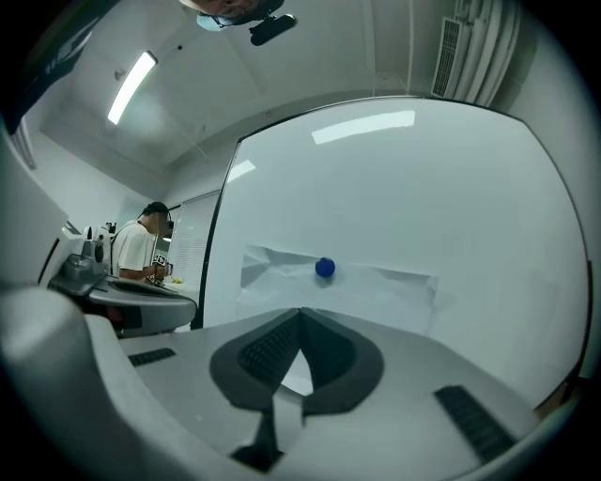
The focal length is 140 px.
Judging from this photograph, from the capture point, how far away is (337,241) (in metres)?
0.215

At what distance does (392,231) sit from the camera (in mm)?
188

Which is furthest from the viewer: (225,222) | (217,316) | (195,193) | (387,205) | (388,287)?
(195,193)

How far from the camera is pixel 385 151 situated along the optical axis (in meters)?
0.226

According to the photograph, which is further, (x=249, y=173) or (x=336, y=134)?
(x=249, y=173)

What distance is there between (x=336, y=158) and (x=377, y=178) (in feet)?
0.309

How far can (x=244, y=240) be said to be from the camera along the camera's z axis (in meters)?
0.286

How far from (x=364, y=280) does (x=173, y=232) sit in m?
2.689

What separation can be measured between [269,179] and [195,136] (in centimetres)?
263.9

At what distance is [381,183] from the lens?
0.700ft

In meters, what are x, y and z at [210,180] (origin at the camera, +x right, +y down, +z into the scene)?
(-1.351, -0.861, 1.820)

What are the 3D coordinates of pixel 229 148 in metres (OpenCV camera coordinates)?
(-1.158, -1.447, 1.921)

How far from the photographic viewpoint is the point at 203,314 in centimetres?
27.0

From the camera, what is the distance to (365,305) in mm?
173

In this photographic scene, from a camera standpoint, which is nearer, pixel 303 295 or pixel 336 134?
pixel 303 295

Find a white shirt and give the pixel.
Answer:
[132,247]

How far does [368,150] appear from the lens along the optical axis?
23.9 centimetres

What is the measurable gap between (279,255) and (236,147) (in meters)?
0.433
